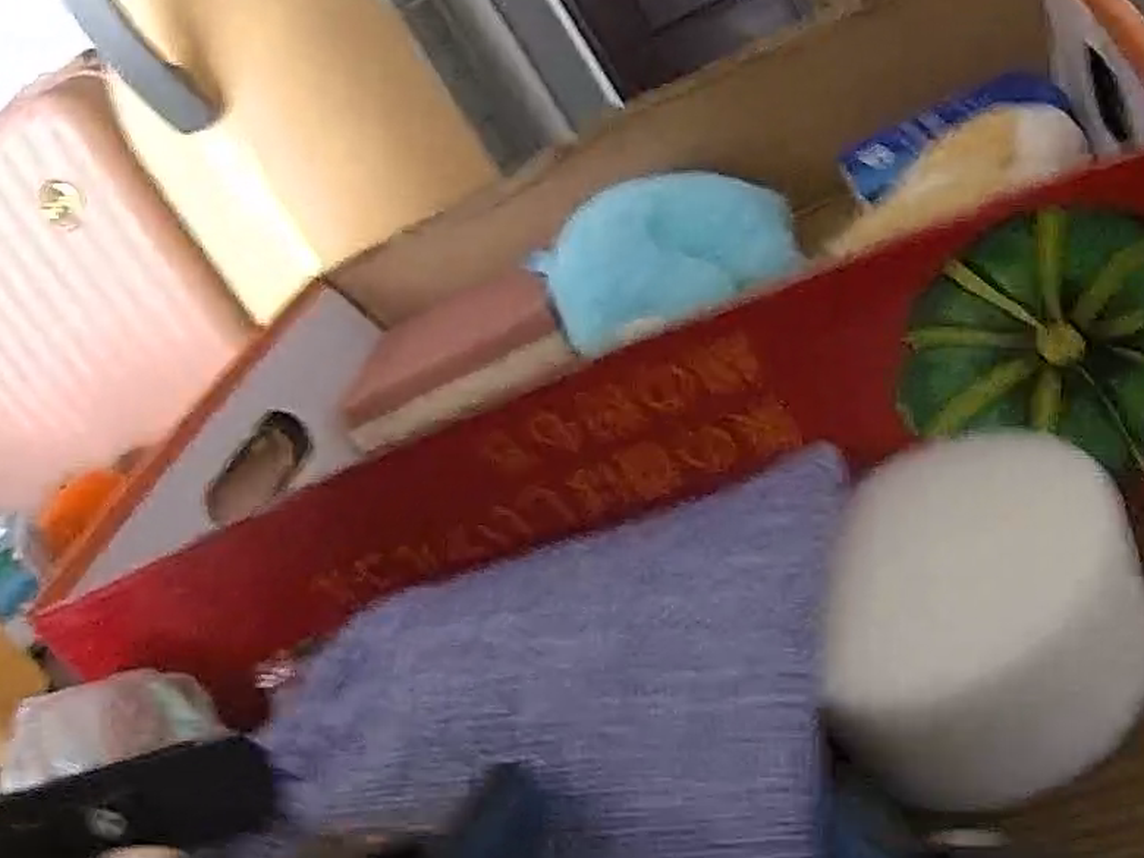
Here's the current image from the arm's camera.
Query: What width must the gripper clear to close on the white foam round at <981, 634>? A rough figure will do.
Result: 5cm
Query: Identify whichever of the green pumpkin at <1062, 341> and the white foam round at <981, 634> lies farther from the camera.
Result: the green pumpkin
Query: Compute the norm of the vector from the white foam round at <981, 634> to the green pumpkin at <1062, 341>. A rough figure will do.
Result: 6cm
